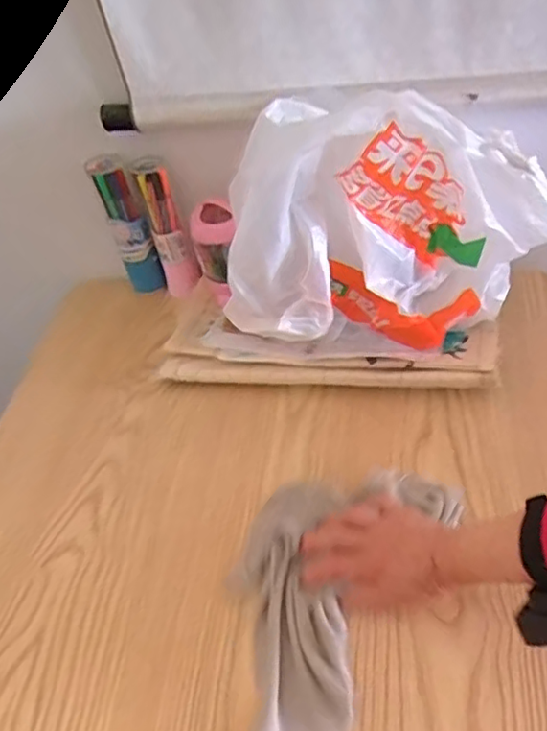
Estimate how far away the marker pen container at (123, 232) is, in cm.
79.6
